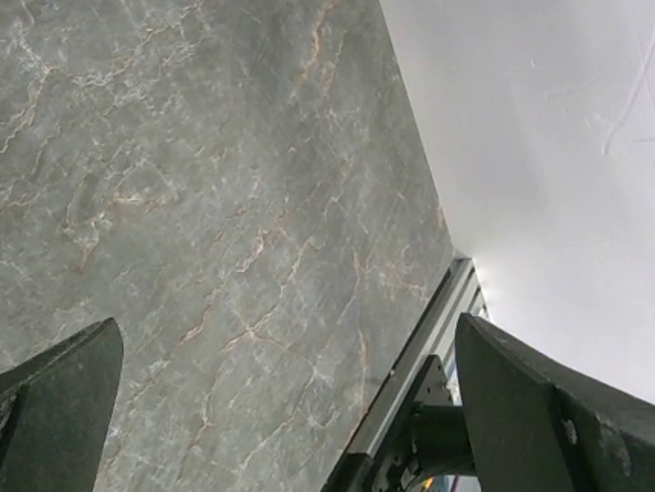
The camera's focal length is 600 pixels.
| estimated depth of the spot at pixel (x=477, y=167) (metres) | 0.738 |
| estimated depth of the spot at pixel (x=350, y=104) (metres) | 0.573 |
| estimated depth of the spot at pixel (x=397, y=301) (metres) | 0.598 |
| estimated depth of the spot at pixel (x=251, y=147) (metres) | 0.426 |
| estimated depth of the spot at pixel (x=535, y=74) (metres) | 0.673 |
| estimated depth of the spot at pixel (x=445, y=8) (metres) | 0.673 |
